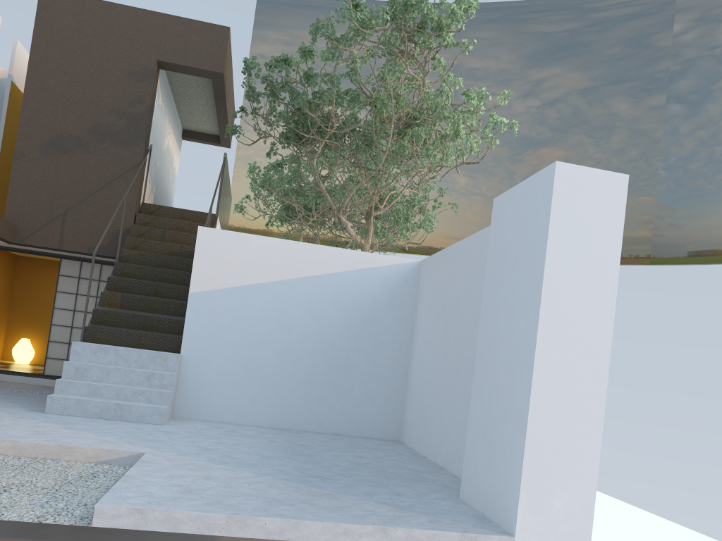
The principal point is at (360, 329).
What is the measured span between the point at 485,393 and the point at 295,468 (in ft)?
5.40

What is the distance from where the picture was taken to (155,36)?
934cm

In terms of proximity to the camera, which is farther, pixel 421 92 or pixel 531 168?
pixel 531 168

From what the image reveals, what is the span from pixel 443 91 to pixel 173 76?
4.67 m

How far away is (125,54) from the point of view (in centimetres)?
925

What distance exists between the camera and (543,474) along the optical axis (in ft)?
12.0

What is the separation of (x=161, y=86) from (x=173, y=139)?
6.20 ft

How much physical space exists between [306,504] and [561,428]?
5.25 feet

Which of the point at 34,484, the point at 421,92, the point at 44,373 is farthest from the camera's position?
the point at 44,373

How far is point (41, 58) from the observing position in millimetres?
9041

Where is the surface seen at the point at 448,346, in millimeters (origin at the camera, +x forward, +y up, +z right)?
(6253, -177, 875)

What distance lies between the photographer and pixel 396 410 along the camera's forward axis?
764cm

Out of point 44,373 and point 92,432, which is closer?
point 92,432

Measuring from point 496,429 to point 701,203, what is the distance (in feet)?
54.0

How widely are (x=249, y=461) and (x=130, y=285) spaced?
400 cm

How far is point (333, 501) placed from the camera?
3965 millimetres

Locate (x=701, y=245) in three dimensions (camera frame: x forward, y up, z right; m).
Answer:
(17.31, 2.33, 9.46)

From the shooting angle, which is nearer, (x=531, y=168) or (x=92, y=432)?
(x=92, y=432)

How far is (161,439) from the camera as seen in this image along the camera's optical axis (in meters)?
5.53

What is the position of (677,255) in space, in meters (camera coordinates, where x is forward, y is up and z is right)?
(17.70, 2.10, 9.01)

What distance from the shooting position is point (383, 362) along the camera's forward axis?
25.0 feet

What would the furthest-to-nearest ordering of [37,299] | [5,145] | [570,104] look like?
[570,104] → [37,299] → [5,145]

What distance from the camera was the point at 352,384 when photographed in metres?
7.55
